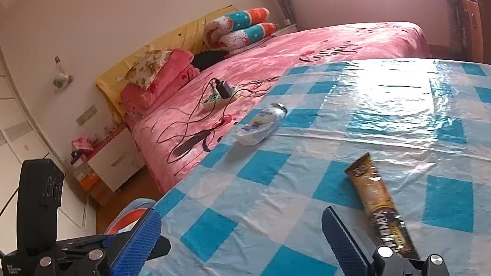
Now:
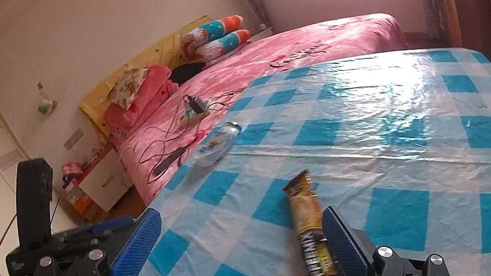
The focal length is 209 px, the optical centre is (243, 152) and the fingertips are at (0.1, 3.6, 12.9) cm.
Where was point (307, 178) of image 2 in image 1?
[370, 161]
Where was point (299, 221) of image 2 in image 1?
[369, 200]
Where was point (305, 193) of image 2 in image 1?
[371, 174]
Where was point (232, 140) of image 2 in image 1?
[278, 121]
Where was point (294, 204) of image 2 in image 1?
[360, 184]
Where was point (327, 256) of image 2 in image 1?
[399, 234]
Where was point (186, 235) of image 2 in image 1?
[232, 215]
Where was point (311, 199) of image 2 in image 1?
[378, 180]
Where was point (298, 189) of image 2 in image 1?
[363, 171]
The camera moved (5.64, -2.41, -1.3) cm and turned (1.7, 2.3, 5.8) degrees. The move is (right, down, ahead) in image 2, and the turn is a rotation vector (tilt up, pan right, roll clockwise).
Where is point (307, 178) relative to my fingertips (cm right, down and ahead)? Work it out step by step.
In image 1: (370, 161)
Lens distortion: too large to triangulate
Depth ≈ 19.6 cm
Right of the camera ≈ 6.2 cm
Down from the camera ≈ 2.6 cm
Offset = (right, down, depth) - fingertips = (6.2, 2.6, 19.6) - (0.1, 3.6, 12.9) = (6.1, -1.0, 6.7) cm
Between the fingers? no
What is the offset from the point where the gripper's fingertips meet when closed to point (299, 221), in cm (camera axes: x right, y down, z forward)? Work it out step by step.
In image 1: (369, 200)
Lens distortion: too large to triangulate
Depth ≈ 16.6 cm
Right of the camera ≈ 4.8 cm
Down from the camera ≈ 5.9 cm
Offset = (right, down, depth) - fingertips = (4.8, 5.9, 16.6) - (0.1, 3.6, 12.9) = (4.7, 2.3, 3.7) cm
Between the fingers? no
